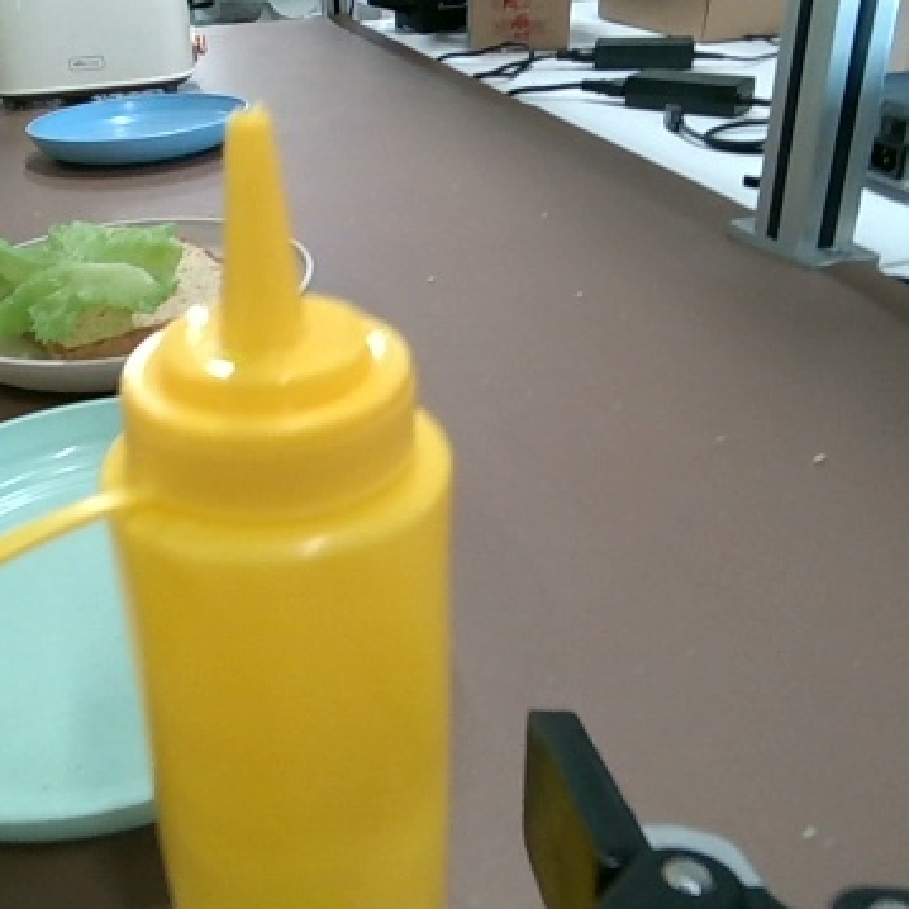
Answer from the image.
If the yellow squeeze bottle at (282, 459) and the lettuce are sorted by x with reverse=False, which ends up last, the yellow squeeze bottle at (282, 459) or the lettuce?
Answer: the yellow squeeze bottle
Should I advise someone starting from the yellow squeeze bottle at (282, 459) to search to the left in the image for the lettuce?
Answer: yes
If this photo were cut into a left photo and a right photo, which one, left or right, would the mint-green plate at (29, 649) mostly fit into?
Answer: left
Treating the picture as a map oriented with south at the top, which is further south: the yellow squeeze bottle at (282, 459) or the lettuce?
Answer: the lettuce
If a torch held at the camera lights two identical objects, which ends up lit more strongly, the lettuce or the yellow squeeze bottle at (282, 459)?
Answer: the yellow squeeze bottle
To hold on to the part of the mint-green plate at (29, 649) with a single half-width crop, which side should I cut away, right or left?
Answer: right
